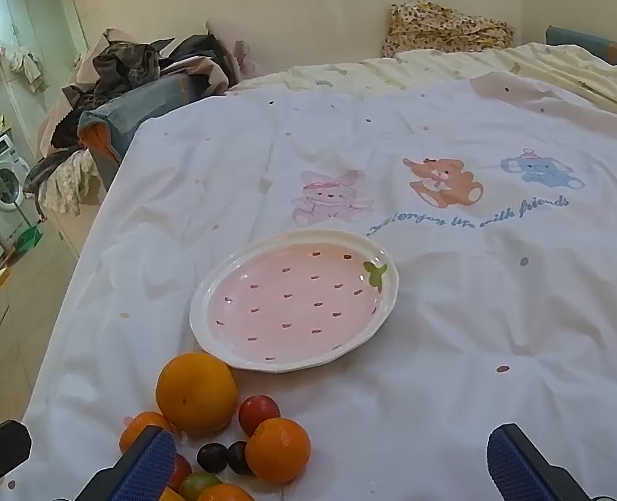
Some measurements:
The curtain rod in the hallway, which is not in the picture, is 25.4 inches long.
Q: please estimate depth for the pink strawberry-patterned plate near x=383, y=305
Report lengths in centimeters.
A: approx. 32.1 centimeters
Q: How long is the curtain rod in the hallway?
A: The curtain rod in the hallway is 25.4 inches long.
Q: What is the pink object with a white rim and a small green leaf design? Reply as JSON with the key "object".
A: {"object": "plate"}
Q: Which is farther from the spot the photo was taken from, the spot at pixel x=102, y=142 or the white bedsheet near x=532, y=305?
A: the spot at pixel x=102, y=142
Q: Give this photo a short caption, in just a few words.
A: Fruit and a dish on a bed
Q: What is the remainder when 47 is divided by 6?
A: The remainder is 5.
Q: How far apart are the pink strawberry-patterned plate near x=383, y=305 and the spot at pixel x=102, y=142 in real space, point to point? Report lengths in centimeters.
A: approx. 56.3 centimeters
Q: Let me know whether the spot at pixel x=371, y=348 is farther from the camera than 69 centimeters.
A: no
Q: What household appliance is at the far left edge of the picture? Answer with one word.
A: Washer
